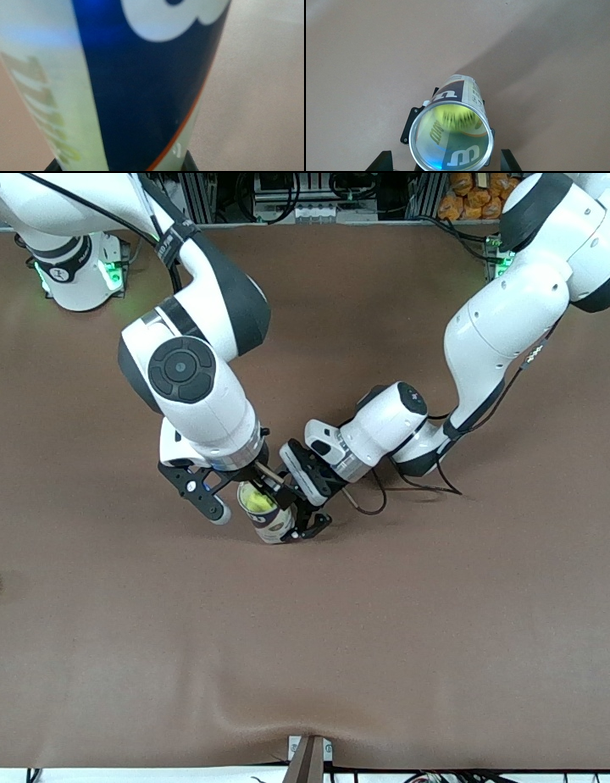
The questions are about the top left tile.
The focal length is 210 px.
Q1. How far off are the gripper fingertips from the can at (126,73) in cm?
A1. 12.0

